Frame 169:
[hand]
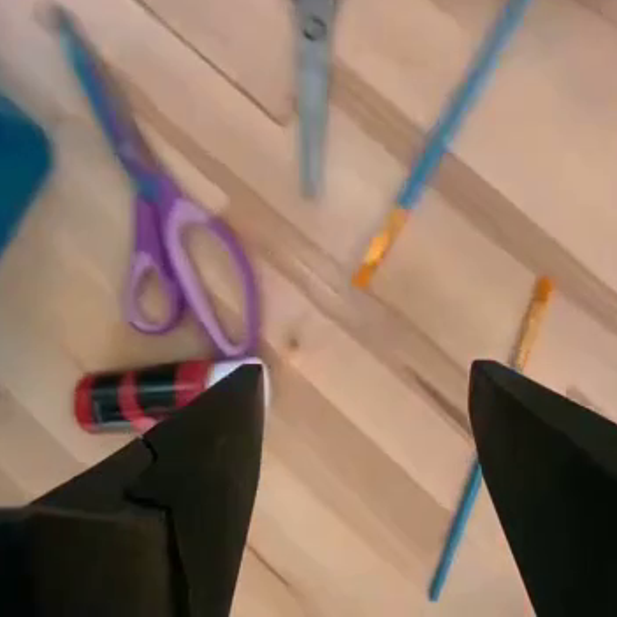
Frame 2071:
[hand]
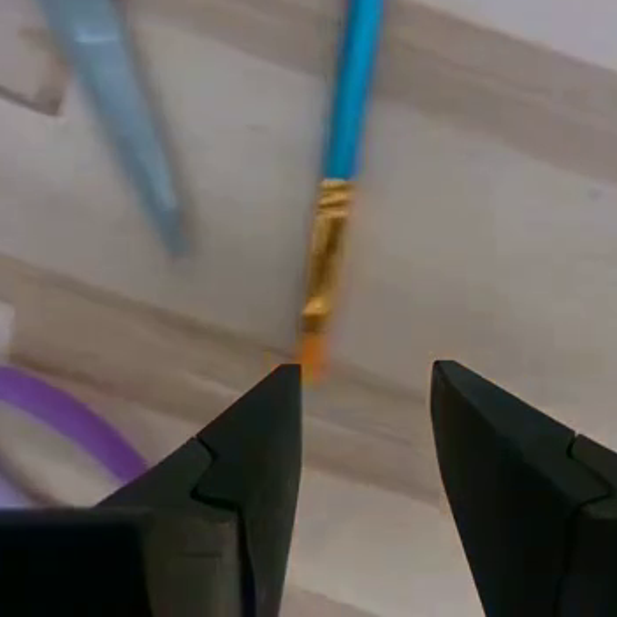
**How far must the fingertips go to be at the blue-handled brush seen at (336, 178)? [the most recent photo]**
Close to 43 millimetres.

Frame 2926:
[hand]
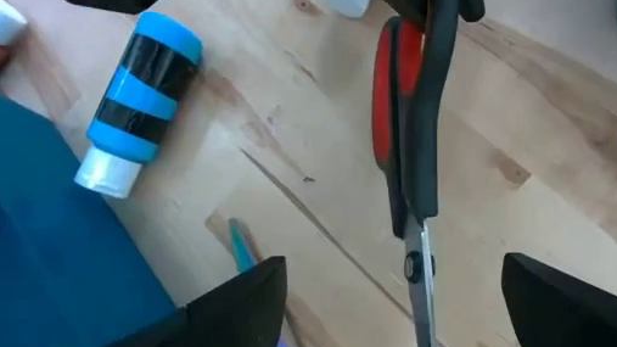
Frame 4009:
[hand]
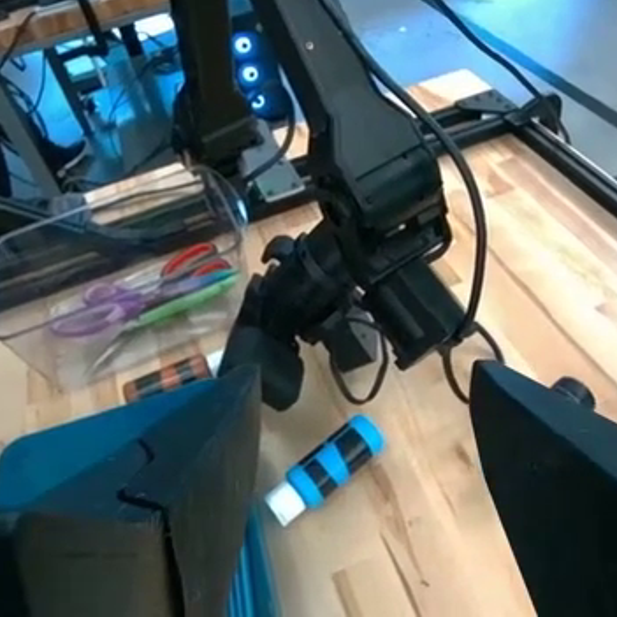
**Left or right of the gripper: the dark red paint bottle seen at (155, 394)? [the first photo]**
Left, that's it.

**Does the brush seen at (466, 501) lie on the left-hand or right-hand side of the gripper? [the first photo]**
I'd say right.

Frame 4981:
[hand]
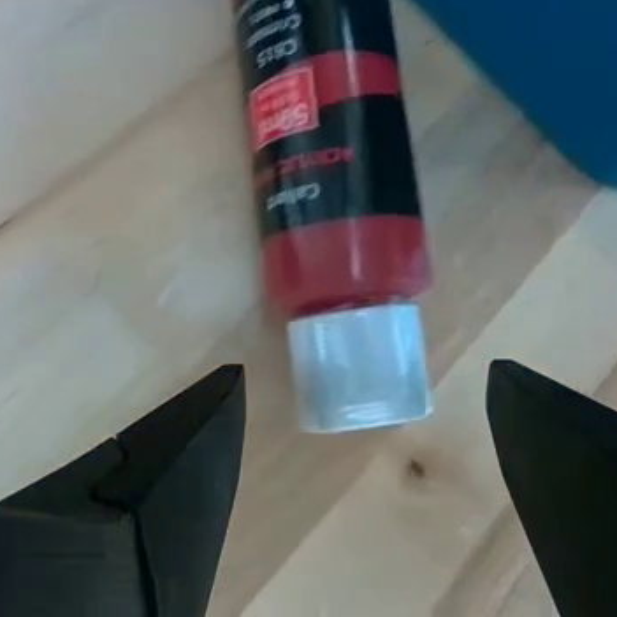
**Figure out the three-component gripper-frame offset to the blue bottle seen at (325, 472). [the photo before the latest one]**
The fingertips need to go 10 millimetres left, 216 millimetres down and 257 millimetres forward.

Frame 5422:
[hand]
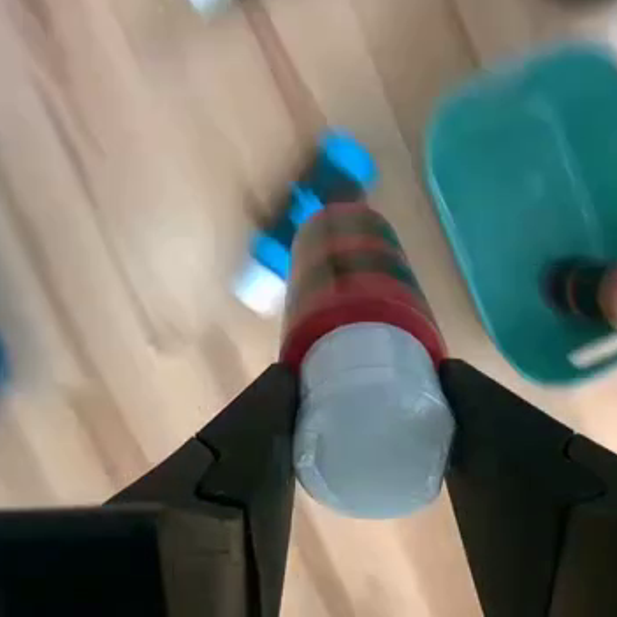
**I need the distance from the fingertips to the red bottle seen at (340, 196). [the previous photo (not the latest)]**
About 38 millimetres.

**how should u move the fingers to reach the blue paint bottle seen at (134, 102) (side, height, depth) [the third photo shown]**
Travel 132 millimetres left, 35 millimetres up and 115 millimetres forward.

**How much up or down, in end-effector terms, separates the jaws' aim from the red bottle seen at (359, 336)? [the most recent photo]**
Offset is 15 millimetres up.

